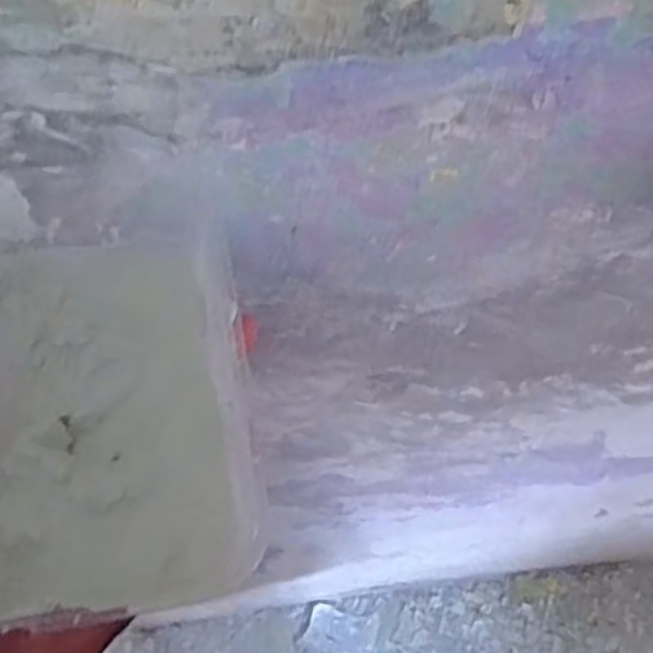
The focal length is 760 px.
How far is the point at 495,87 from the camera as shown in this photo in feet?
1.035

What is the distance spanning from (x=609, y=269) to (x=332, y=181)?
19.8 cm

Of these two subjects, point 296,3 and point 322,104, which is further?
point 322,104

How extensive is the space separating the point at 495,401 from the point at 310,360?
0.177 meters

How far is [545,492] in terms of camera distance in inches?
35.22

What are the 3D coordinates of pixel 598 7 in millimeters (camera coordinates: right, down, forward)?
(108, -126, 283)

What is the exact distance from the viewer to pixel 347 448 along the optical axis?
69.8 centimetres

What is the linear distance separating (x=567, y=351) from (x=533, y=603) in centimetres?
91.6

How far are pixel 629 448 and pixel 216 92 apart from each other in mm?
629

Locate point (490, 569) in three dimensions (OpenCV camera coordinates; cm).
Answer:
(29.0, 41.9, 130.3)

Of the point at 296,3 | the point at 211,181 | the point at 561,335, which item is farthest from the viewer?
the point at 561,335

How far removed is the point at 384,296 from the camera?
465 millimetres

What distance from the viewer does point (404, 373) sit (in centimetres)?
56.3

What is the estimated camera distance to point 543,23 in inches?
11.37

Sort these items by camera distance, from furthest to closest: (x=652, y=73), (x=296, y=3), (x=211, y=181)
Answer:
1. (x=211, y=181)
2. (x=652, y=73)
3. (x=296, y=3)

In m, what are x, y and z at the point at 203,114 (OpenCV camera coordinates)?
(-0.050, -0.090, 0.321)

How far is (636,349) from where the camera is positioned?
559mm

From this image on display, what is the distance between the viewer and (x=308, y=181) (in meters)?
0.365

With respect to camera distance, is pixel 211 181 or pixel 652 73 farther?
pixel 211 181

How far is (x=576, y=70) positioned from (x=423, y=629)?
1.220 meters

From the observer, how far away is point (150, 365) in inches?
13.33

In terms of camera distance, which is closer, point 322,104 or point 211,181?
point 322,104

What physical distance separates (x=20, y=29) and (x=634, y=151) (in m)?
0.275
